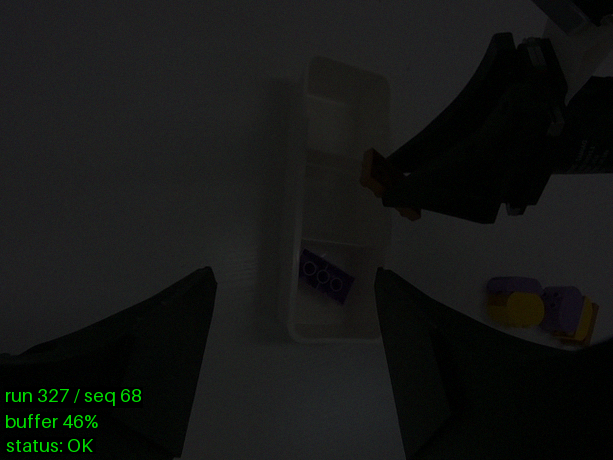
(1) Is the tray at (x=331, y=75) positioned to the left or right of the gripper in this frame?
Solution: Right.
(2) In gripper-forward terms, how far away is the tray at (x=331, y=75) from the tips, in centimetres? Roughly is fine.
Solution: Roughly 29 centimeters.
